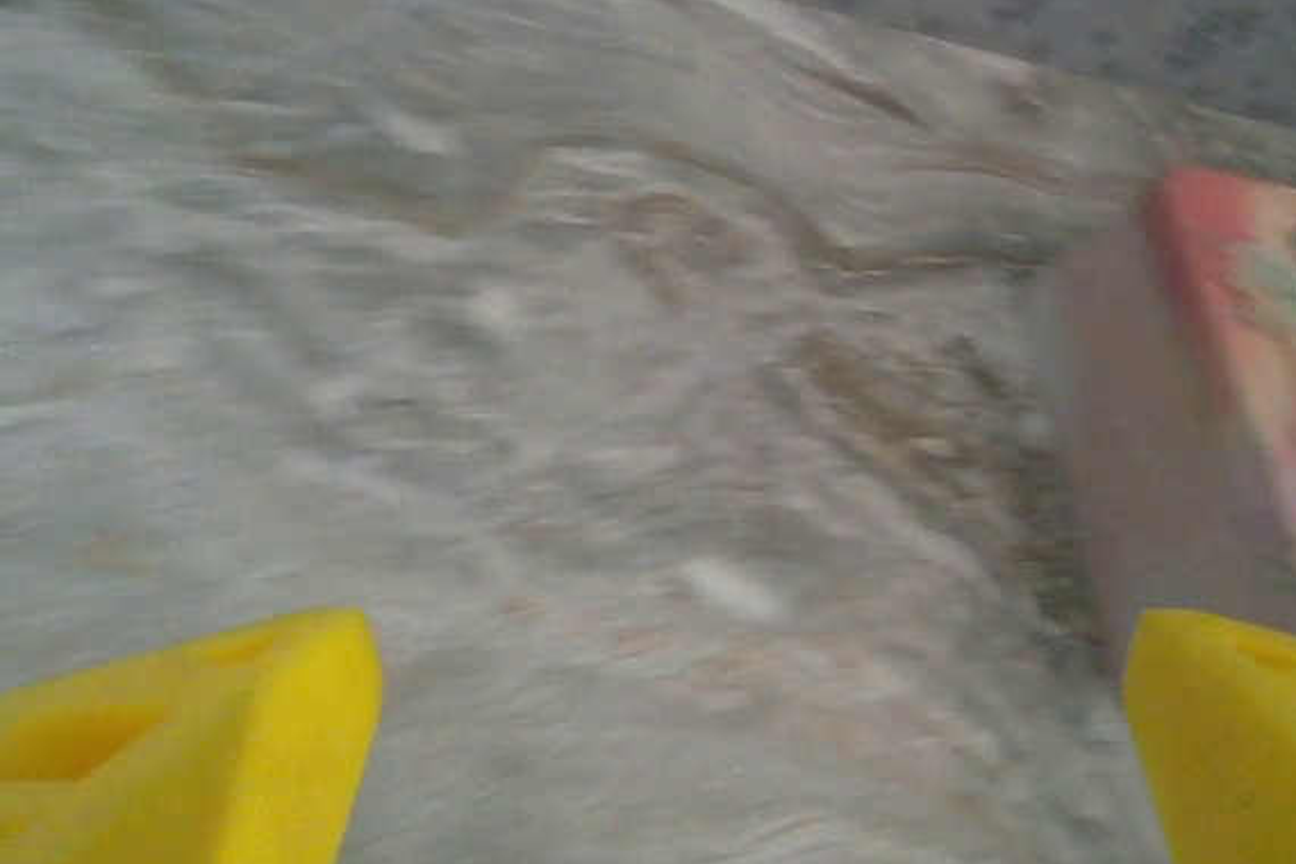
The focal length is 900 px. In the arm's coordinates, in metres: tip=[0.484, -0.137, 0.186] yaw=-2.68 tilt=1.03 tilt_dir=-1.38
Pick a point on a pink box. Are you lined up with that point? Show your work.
Pink box: pixel (1244, 351)
Going straight down, the gripper lands at: (496, 762)
Offset right in the picture ≈ 0.200 m
Offset up in the picture ≈ 0.115 m
Picture right, in the arm's axes = (cos(yaw), sin(yaw)) = (cos(-2.68), sin(-2.68)) = (-0.895, -0.445)
Picture up, in the arm's axes = (-sin(yaw), cos(yaw)) = (0.445, -0.895)
Move = offset right * picture right + offset up * picture up = 0.200 * (-0.895, -0.445) + 0.115 * (0.445, -0.895) = (-0.128, -0.192) m
New position = tip + move = (0.484, -0.137) + (-0.128, -0.192) = (0.356, -0.329) m
Length of the move = sqrt((-0.128)^2 + (-0.192)^2) = 0.231 m
Lined up (within 0.02 m)? 0.231 >= 0.02, so no
